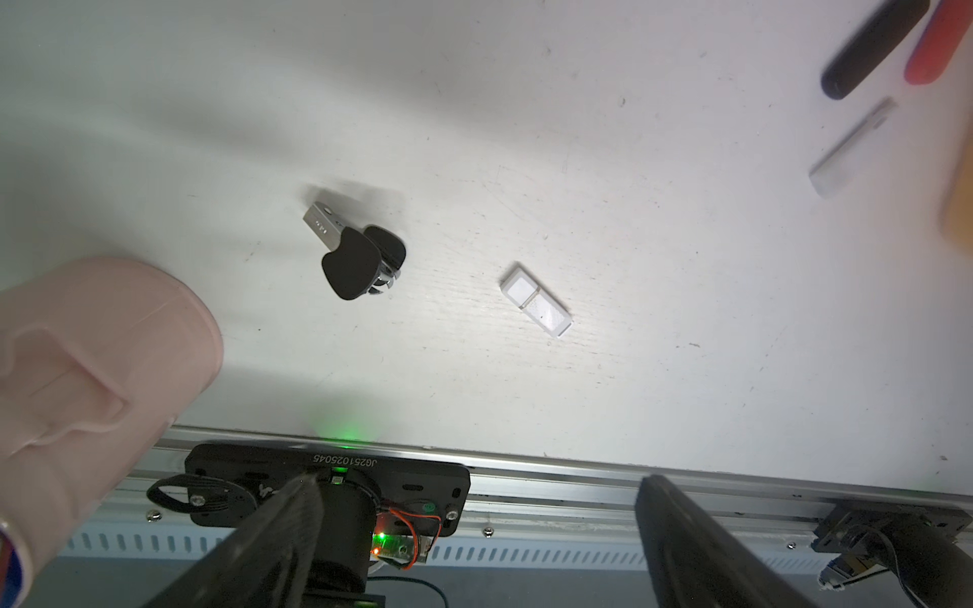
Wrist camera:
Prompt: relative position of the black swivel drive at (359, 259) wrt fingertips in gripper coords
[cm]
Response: 5.9 cm left, 3.1 cm up and 9.1 cm forward

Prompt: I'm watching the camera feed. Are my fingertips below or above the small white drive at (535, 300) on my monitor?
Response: below

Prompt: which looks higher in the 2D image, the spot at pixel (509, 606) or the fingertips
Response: the fingertips

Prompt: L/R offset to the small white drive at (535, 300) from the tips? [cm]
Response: 3.3 cm right

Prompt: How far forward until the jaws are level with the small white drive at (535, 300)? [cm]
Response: approximately 13.1 cm

